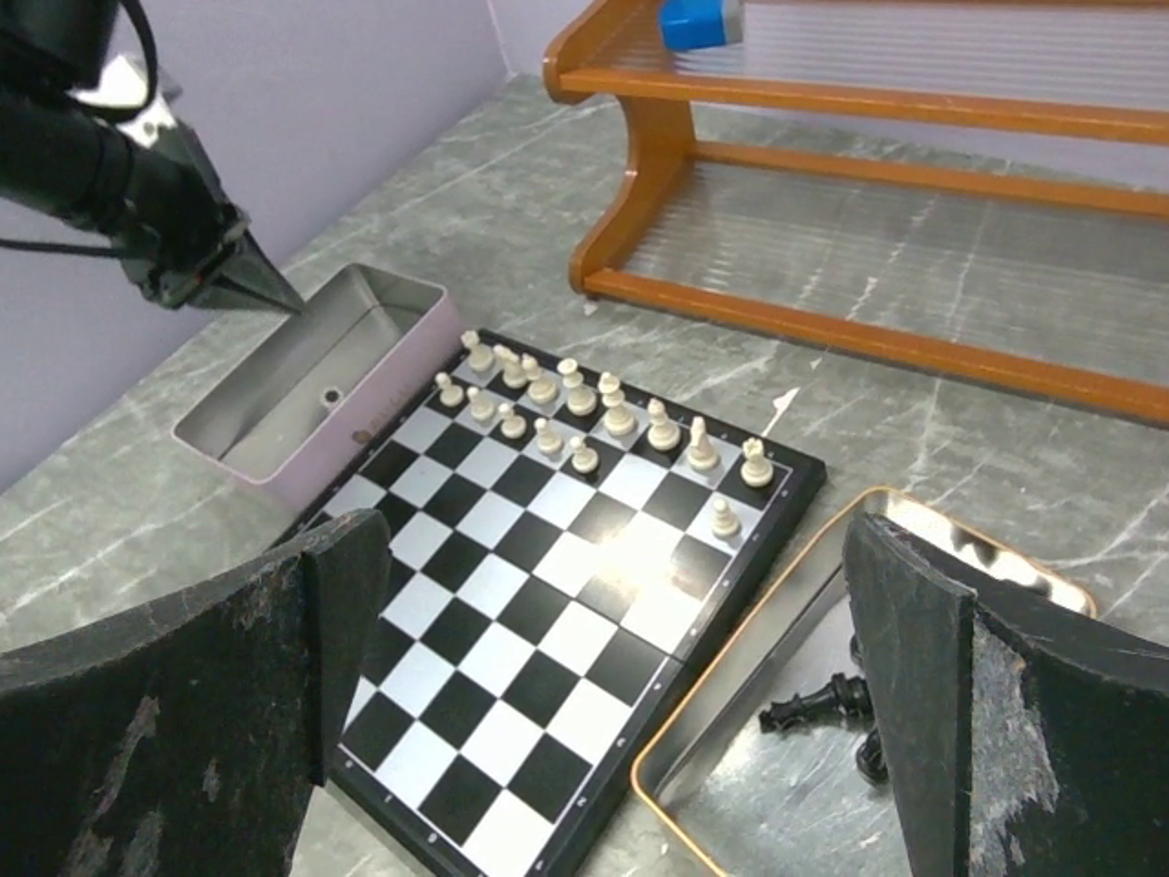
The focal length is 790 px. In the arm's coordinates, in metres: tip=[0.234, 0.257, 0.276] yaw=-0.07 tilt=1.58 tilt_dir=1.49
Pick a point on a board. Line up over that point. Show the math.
Board: at (574, 589)
Spot straight below the gripper: (760, 862)
Error right in the picture ≈ -0.087 m
Error up in the picture ≈ 0.135 m
Picture right, in the arm's axes = (cos(yaw), sin(yaw)) = (cos(-0.07), sin(-0.07)) = (0.998, -0.070)
Picture up, in the arm's axes = (-sin(yaw), cos(yaw)) = (0.070, 0.998)
Move = error right × picture right + error up × picture up = -0.087 × (0.998, -0.070) + 0.135 × (0.070, 0.998) = (-0.077, 0.141) m
Goal = tip + move = (0.234, 0.257) + (-0.077, 0.141) = (0.157, 0.398) m
Length of the move = √((-0.077)² + 0.141²) = 0.161 m
Already lined up (within 0.02 m)? 0.161 ≥ 0.02, so no
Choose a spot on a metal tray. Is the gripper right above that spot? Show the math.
Metal tray: at (768, 803)
Spot straight below the gripper: (760, 862)
Error right in the picture ≈ 0.005 m
Error up in the picture ≈ 0.023 m
Picture right, in the arm's axes = (cos(yaw), sin(yaw)) = (cos(-0.07), sin(-0.07)) = (0.998, -0.070)
Picture up, in the arm's axes = (-sin(yaw), cos(yaw)) = (0.070, 0.998)
Move = error right × picture right + error up × picture up = 0.005 × (0.998, -0.070) + 0.023 × (0.070, 0.998) = (0.007, 0.023) m
Goal = tip + move = (0.234, 0.257) + (0.007, 0.023) = (0.241, 0.280) m
Length of the move = √(0.007² + 0.023²) = 0.024 m
Lined up (within 0.02 m)? 0.024 ≥ 0.02, so no
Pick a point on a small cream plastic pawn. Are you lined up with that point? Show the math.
Small cream plastic pawn: at (450, 388)
Spot straight below the gripper: (760, 862)
Error right in the picture ≈ -0.182 m
Error up in the picture ≈ 0.297 m
Picture right, in the arm's axes = (cos(yaw), sin(yaw)) = (cos(-0.07), sin(-0.07)) = (0.998, -0.070)
Picture up, in the arm's axes = (-sin(yaw), cos(yaw)) = (0.070, 0.998)
Move = error right × picture right + error up × picture up = -0.182 × (0.998, -0.070) + 0.297 × (0.070, 0.998) = (-0.161, 0.309) m
Goal = tip + move = (0.234, 0.257) + (-0.161, 0.309) = (0.073, 0.566) m
Length of the move = √((-0.161)² + 0.309²) = 0.348 m
Lined up (within 0.02 m)? 0.348 ≥ 0.02, so no
